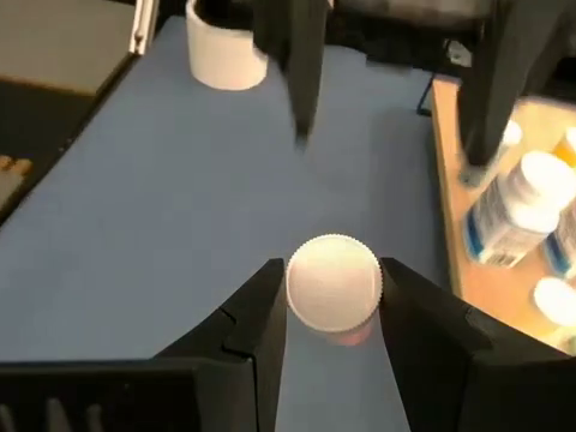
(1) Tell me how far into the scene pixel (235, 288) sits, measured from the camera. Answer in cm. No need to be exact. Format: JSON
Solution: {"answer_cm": 31}
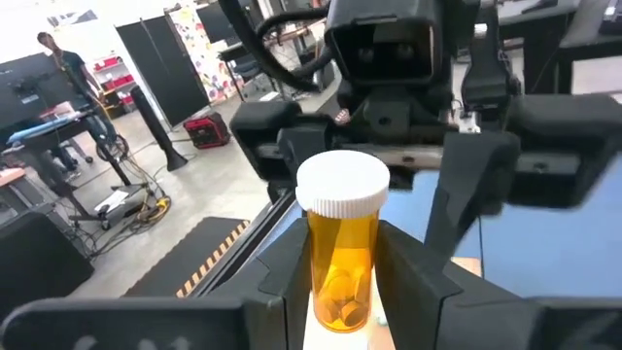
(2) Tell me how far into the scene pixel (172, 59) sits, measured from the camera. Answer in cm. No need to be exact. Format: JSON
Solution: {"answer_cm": 434}
